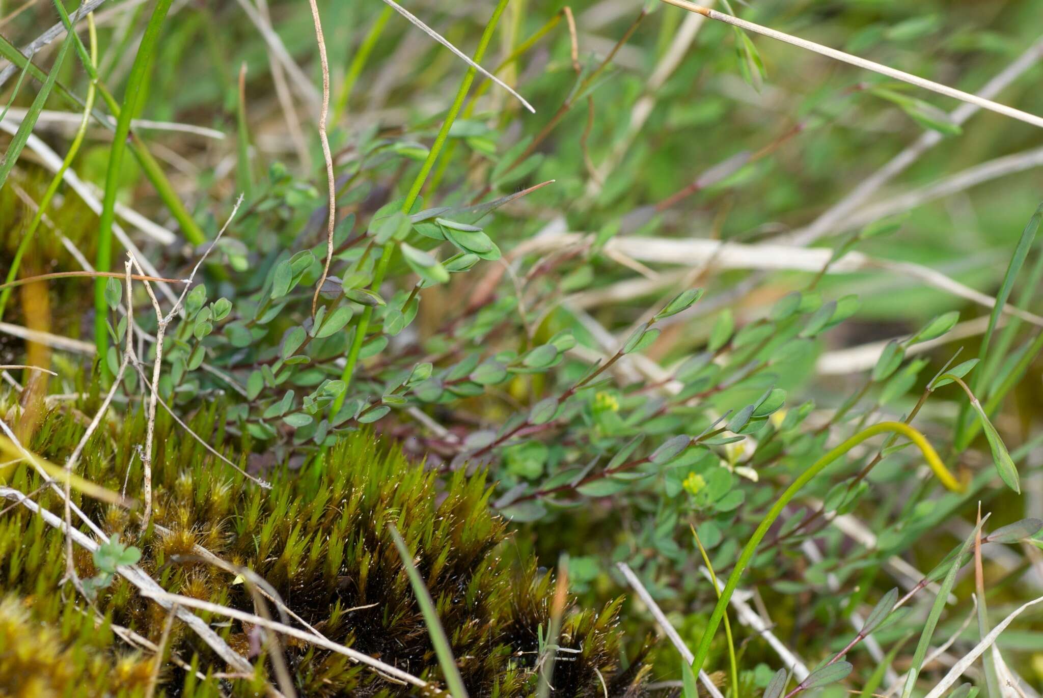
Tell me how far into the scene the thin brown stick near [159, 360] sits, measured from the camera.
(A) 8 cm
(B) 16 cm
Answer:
B
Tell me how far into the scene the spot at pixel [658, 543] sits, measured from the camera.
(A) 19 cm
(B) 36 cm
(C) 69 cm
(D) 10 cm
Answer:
A
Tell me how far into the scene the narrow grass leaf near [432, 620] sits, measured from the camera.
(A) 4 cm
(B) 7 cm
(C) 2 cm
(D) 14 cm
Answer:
D
